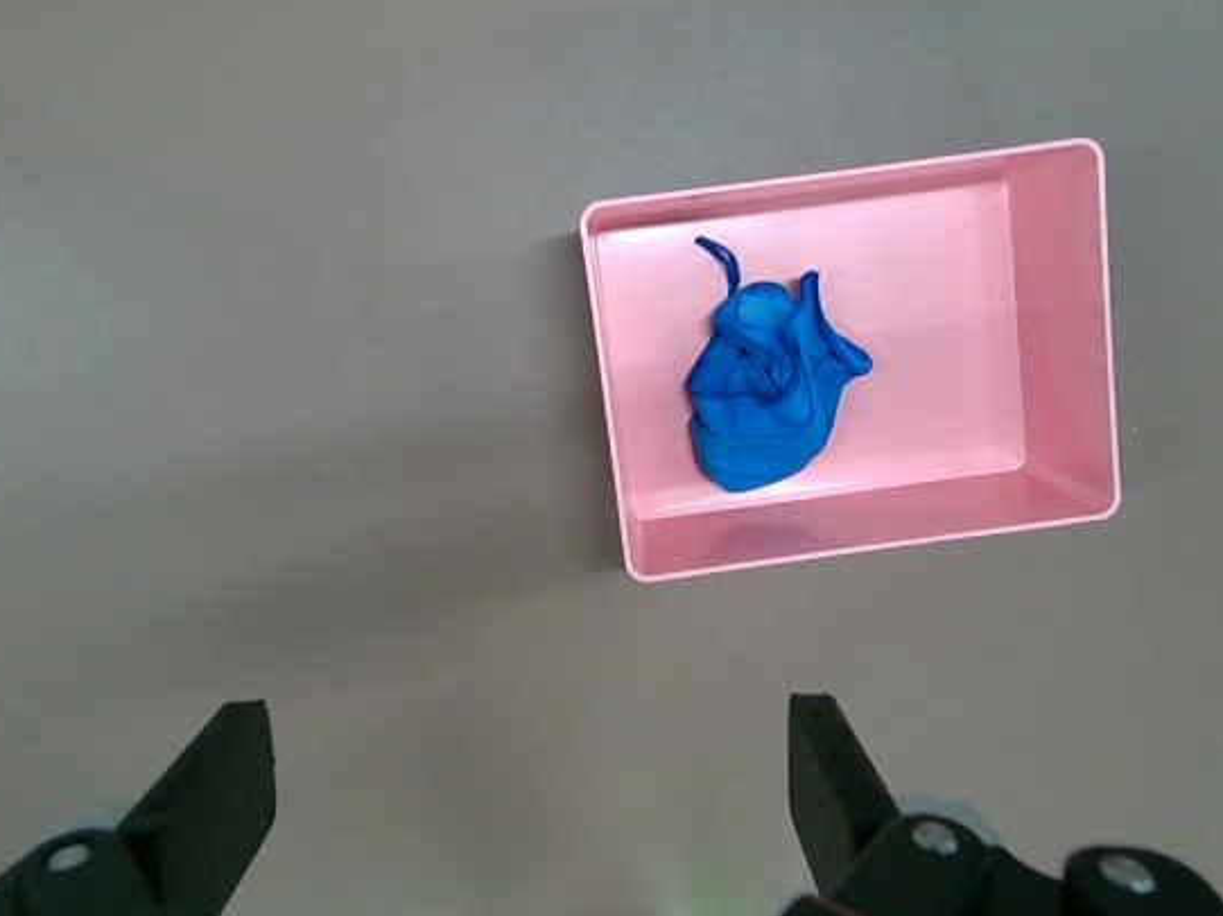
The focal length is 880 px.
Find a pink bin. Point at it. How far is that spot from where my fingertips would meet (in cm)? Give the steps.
Where the fingertips would meet: pixel (531, 713), depth ≈ 16.4 cm
Pink bin: pixel (961, 265), depth ≈ 62.6 cm
Forward = object depth − fingertip depth = 62.6 − 16.4 = 46.2 cm
Right of the fingertips ≈ 27.9 cm
Down from the fingertips ≈ -15.2 cm
Straight-line distance = √(forward² + right² + down²) = √(46.2² + 27.9² + (-15.2)²) = 56.1 cm
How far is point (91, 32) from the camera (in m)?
0.60
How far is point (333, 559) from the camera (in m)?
0.65
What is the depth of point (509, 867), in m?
0.69
